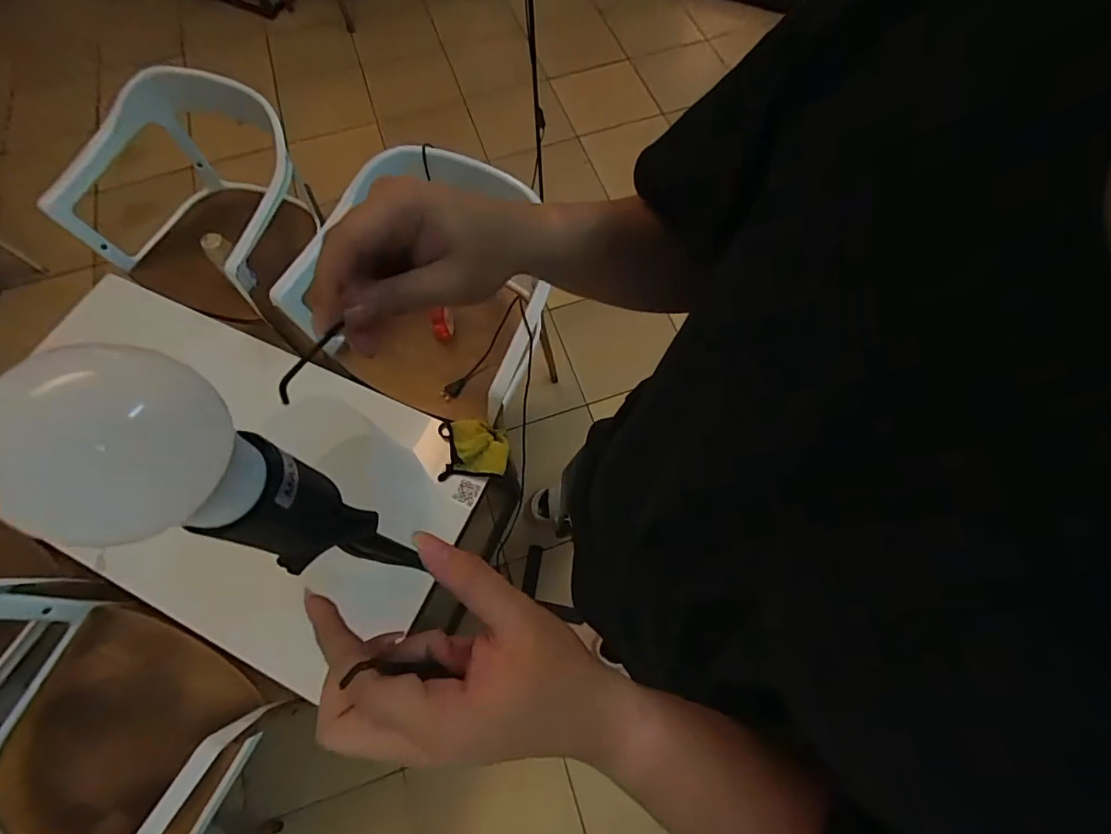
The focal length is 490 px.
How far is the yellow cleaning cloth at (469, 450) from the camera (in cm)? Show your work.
Edges: (440, 424), (505, 473)
Physical size ≈ 18.3 cm
Apparent size = √((505 - 440)² + (473 - 424)²) = 81 px
Distance from the camera = focal length × physical size / apparent size = 490 × 18.3 / 81 = 110.7 cm
